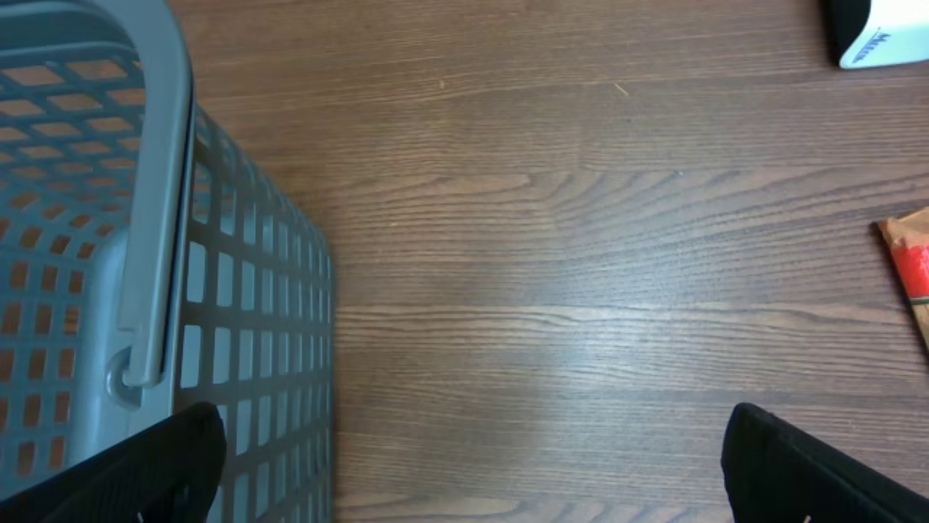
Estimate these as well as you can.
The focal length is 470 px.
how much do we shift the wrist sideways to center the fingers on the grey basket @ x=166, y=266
100 millimetres to the left.
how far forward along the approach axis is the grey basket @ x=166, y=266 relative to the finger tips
69 millimetres.
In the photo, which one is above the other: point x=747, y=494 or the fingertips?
The fingertips.
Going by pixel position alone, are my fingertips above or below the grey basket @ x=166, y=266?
Below.
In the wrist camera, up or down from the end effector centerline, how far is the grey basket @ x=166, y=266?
2 millimetres up.
